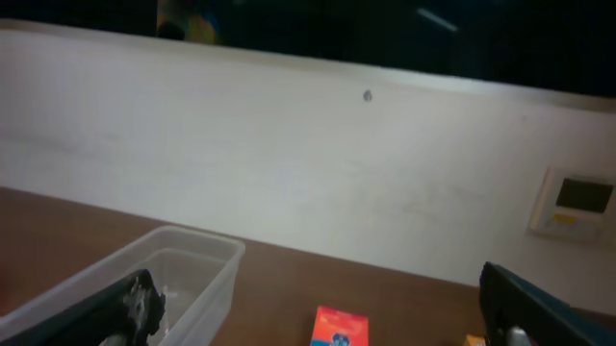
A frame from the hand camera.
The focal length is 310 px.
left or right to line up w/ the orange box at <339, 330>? right
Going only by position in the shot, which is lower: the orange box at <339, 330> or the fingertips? the orange box at <339, 330>
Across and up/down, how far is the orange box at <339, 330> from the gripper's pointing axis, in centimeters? 4.1 right and 26.5 down
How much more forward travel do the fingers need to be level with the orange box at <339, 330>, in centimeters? 19.6
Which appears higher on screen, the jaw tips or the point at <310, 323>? the jaw tips
